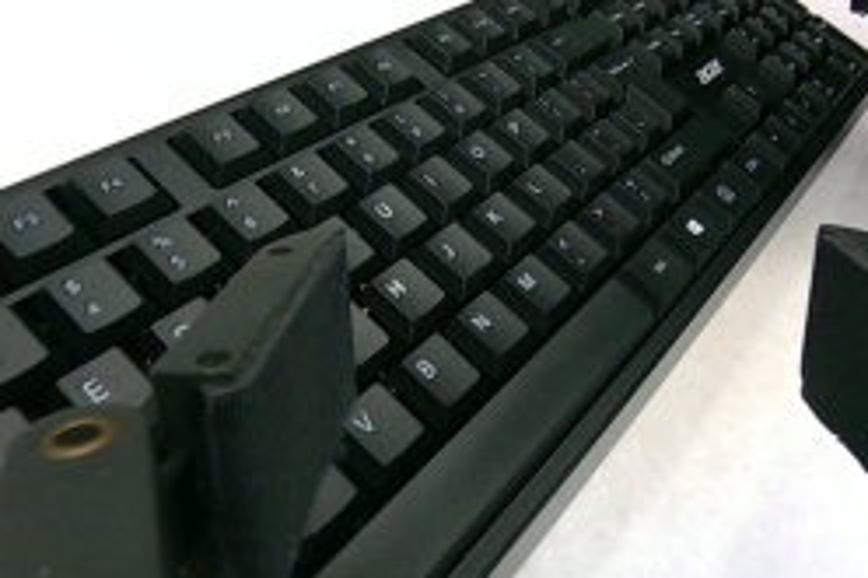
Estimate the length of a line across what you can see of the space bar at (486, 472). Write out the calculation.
Physical size ≈ 1.6 cm
Opposite edges: (451, 438), (509, 495)
Size in pixels = √((509 − 451)² + (495 − 438)²) = 81 px
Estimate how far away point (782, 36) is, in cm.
34.3
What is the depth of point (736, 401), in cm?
21.5
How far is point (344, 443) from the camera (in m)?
0.151
